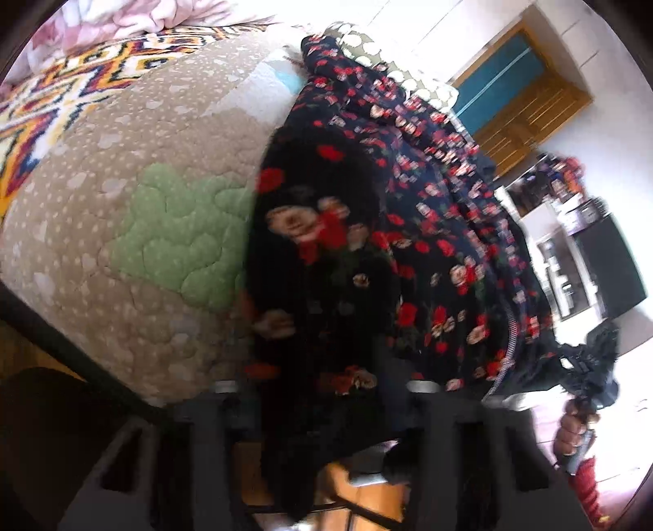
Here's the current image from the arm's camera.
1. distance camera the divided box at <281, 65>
I don't see any divided box in this image.
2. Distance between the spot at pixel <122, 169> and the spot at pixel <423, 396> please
164 mm
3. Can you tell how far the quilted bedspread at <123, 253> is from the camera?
80 mm
